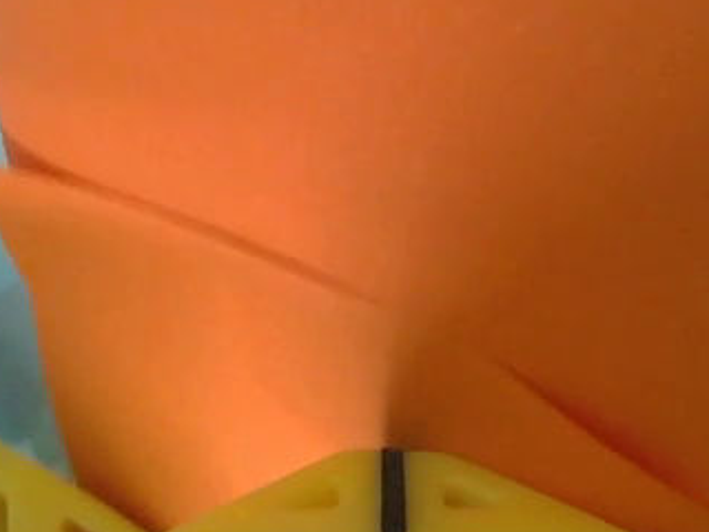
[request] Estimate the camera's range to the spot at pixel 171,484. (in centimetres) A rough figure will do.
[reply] It's 13 centimetres away.
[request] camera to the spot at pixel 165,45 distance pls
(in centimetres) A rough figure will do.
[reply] Approximately 9 centimetres.
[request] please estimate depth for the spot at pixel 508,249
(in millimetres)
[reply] 73 millimetres.
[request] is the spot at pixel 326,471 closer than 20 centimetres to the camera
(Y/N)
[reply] Y.
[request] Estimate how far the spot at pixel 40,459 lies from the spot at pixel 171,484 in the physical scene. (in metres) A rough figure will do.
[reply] 0.05 metres or so.
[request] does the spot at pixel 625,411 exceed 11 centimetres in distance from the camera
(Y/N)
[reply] N.
